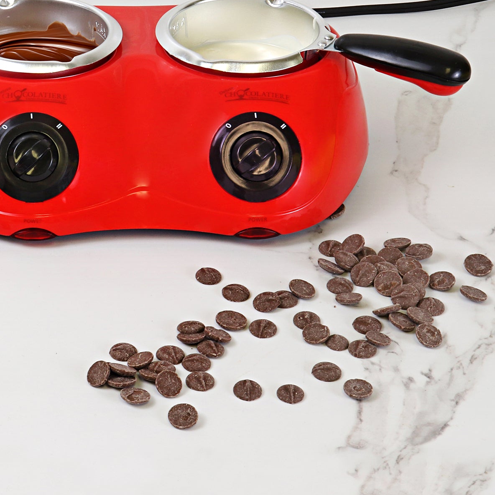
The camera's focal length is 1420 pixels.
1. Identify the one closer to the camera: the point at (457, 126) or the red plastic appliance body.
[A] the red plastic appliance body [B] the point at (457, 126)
[A] the red plastic appliance body
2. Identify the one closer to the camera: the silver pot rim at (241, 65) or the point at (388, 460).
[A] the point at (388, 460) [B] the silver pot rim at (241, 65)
[A] the point at (388, 460)
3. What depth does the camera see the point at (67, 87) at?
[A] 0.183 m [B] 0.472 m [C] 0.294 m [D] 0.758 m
[D] 0.758 m
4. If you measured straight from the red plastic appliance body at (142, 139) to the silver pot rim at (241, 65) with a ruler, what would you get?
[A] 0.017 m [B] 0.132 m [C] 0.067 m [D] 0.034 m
[C] 0.067 m
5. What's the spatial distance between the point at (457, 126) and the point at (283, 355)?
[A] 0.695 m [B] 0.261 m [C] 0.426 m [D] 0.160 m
[B] 0.261 m
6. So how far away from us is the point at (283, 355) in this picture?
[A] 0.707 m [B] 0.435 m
[A] 0.707 m
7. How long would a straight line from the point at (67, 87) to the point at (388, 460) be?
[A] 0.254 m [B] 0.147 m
[A] 0.254 m
